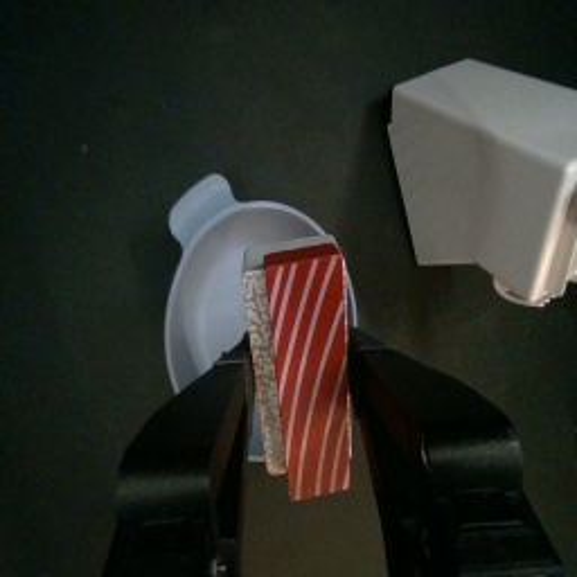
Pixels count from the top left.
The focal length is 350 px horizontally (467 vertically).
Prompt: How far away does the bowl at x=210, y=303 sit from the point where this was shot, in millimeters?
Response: It's roughly 291mm from the lens.

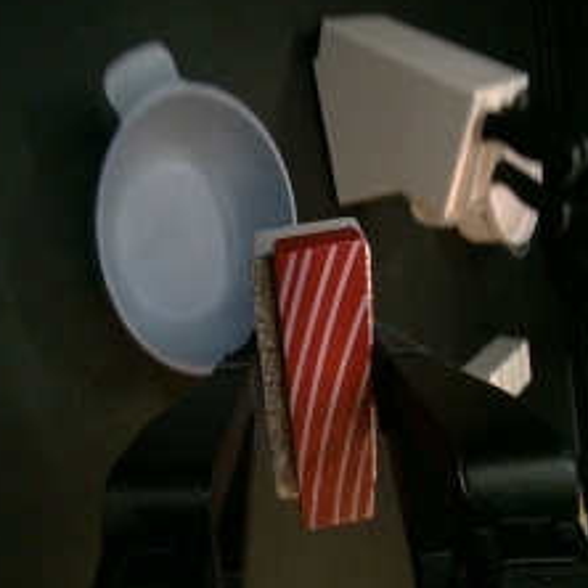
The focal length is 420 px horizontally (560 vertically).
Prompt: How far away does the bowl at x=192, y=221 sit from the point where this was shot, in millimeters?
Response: It's roughly 297mm from the lens.

